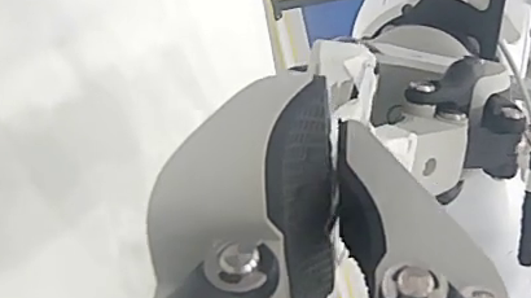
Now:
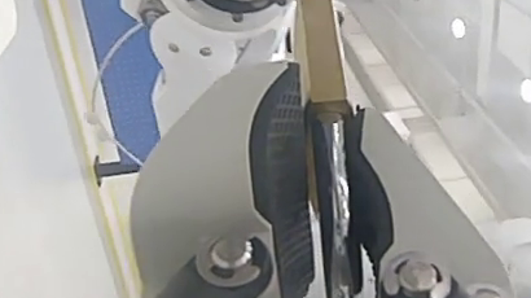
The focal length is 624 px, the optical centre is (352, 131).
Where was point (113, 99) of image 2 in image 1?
hidden
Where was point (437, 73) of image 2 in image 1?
out of view
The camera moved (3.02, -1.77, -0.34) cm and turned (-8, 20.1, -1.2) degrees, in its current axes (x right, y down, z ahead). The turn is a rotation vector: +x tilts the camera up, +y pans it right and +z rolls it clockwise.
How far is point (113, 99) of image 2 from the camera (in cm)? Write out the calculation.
Same point in image 1: hidden, so can't triangulate
Depth ≈ 356.4 cm
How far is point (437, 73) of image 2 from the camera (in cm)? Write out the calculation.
Same point in image 1: out of view, so can't triangulate
Depth ≈ 698.7 cm
